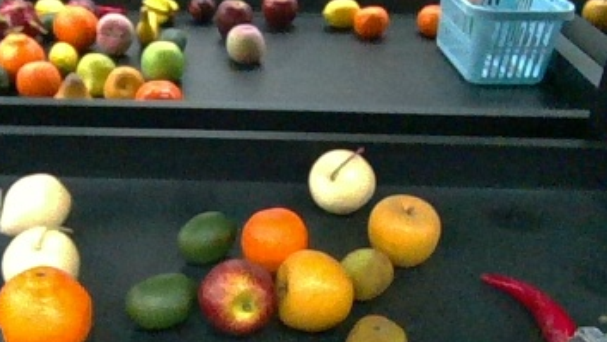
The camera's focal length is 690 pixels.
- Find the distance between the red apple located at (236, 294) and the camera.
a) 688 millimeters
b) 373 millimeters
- a) 688 millimeters
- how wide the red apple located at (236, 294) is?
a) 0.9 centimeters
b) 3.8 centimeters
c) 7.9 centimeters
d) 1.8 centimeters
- c) 7.9 centimeters
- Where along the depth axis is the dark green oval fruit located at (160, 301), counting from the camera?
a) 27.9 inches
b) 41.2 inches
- a) 27.9 inches
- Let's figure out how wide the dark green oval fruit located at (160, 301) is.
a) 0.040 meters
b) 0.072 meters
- b) 0.072 meters
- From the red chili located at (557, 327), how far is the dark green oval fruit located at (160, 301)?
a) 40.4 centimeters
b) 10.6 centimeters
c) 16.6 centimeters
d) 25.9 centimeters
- a) 40.4 centimeters
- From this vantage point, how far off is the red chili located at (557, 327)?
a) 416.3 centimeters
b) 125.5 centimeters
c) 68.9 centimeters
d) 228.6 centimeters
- c) 68.9 centimeters
